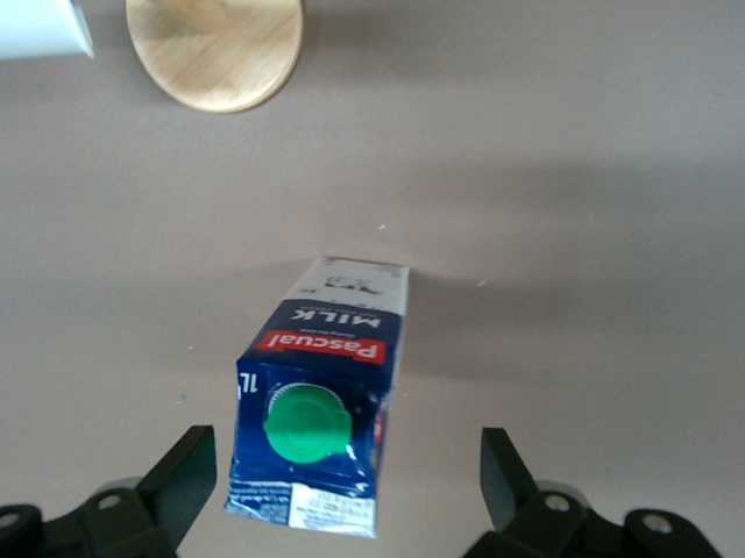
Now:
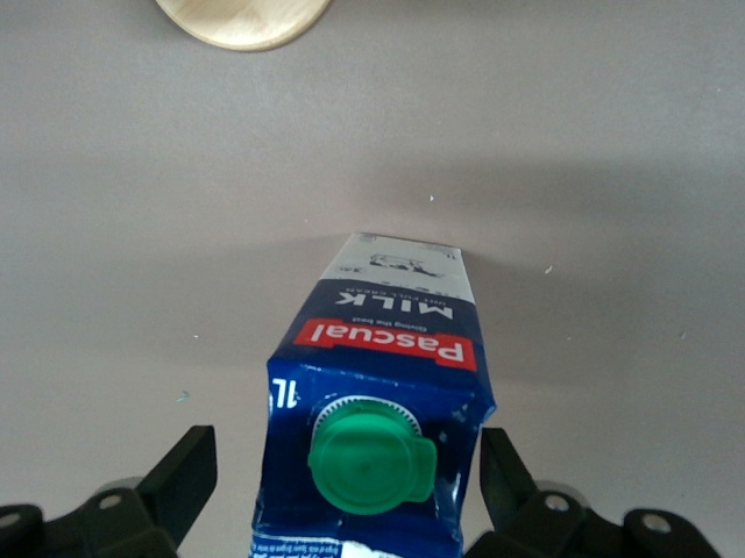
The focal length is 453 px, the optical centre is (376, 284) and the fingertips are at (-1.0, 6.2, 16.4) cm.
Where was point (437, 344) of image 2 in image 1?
[358, 346]
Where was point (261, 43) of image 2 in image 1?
[236, 107]
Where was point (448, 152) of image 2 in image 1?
[394, 189]
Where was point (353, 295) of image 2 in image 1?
[305, 312]
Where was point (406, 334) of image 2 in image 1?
[338, 339]
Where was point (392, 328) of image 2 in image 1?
[329, 335]
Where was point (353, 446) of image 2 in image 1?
[294, 417]
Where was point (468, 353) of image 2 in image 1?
[380, 352]
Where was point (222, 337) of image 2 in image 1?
[213, 347]
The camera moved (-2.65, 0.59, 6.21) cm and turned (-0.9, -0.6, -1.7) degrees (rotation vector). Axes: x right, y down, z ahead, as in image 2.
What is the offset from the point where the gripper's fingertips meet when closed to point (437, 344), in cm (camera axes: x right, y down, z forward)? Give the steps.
Same point in image 1: (358, 346)
Lens distortion: small
With the camera's turn undone = (358, 346) rotated by (0.9, 0.6, 1.7) degrees = (361, 338)
Disparity in x = 361 - 437 = -76 px
Pixels from centre = 361 - 376 = -15 px
Depth = (focal length × move right - pixels from centre × move ahead) / disparity = (453 × (-2.65) - (-15) × 6.21) / (-76) = (-1200.45 - (-93.15)) / (-76) = -1107.3 / (-76) = 14.6 cm
Right of the camera = (x - centre x) × depth / focal length = (437 - 376) × 14.6 / 453 = 2.0 cm
Down from the camera = (y - centre y) × depth / focal length = (344 - 284) × 14.6 / 453 = 1.9 cm
From the fingertips = (right, down, depth) - fingertips = (2.0, 1.9, 14.6) - (-1.0, 6.2, 16.4) = (3.0, -4.3, -1.8) cm
Between the fingers? no
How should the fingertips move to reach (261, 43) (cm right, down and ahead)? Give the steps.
Same point in image 1: (236, 107)
Lens distortion: small
With the camera's turn undone = (236, 107) rotated by (0.9, 0.6, 1.7) degrees = (246, 95)
Disparity in y = 95 - 43 = 52 px
Pixels from centre = 95 - 284 = -189 px
Depth = (focal length × move down - pixels from centre × move ahead) / disparity = (453 × 0.59 - (-189) × 6.21) / 52 = (267.27 - (-1173.69)) / 52 = 1440.96 / 52 = 27.7 cm
Right of the camera ≈ -7.1 cm
Down from the camera ≈ -14.9 cm
From the fingertips = (right, down, depth) - fingertips = (-7.1, -14.9, 27.7) - (-1.0, 6.2, 16.4) = (-6.1, -21.1, 11.3) cm
Between the fingers? no
